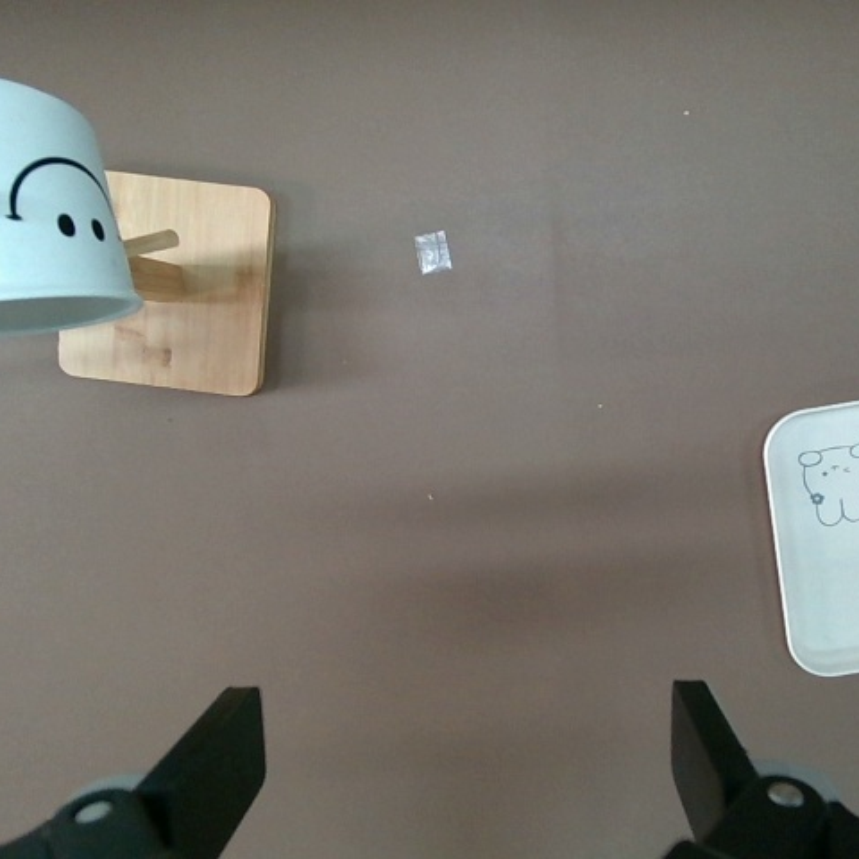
From the wrist cam's point of view, where is the small pale scrap relative to the gripper's aim, horizontally and vertically, in cm?
=> left by 5.4, up by 17.3
Find the depth of the small pale scrap. (in cm) Number only.
=> 53.0
